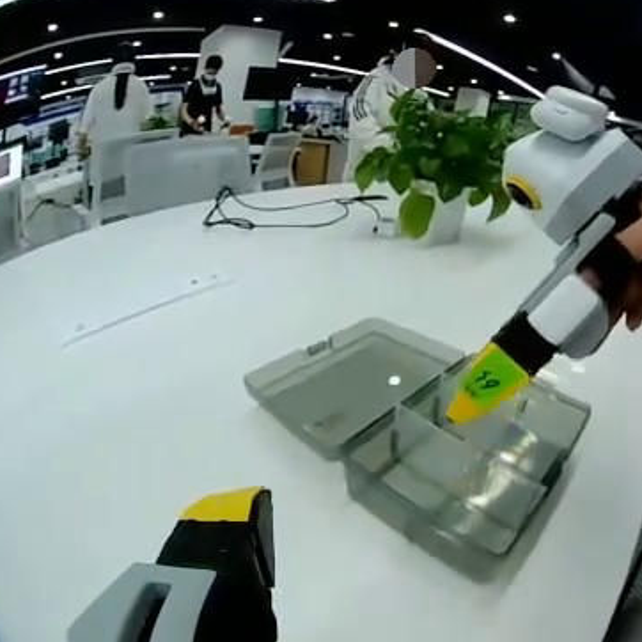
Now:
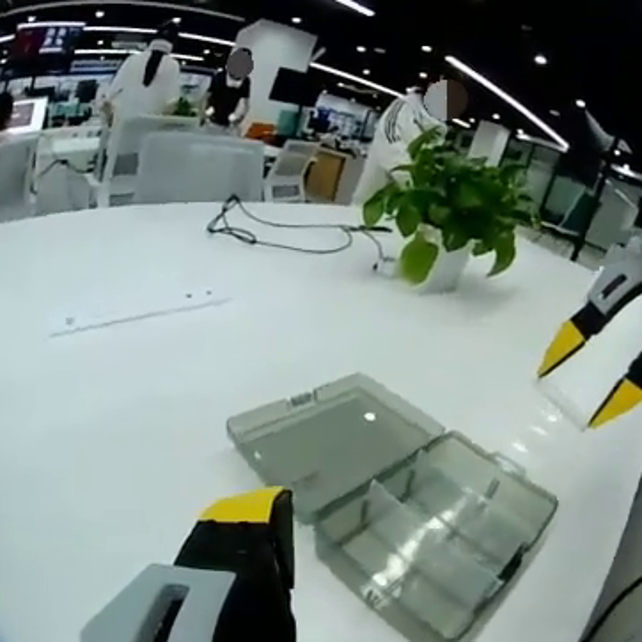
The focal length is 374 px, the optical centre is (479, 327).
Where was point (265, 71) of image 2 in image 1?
[235, 74]
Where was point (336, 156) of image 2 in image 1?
[320, 144]
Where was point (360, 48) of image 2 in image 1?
[327, 36]
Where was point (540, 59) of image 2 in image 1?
[509, 18]
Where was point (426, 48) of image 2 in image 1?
[393, 25]
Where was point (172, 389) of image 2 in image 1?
[188, 363]
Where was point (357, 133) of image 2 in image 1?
[337, 120]
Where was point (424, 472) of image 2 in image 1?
[449, 397]
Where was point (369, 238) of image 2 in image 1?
[366, 206]
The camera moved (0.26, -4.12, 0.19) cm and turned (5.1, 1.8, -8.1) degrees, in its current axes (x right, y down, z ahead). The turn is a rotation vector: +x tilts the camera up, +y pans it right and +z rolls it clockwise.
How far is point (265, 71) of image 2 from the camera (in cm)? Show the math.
Same point in image 1: (235, 74)
Lens distortion: too large to triangulate
Estimated depth ≈ 355.6 cm
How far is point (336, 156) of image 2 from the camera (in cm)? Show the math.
Same point in image 1: (320, 144)
Lens distortion: too large to triangulate
Estimated depth ≈ 412.1 cm
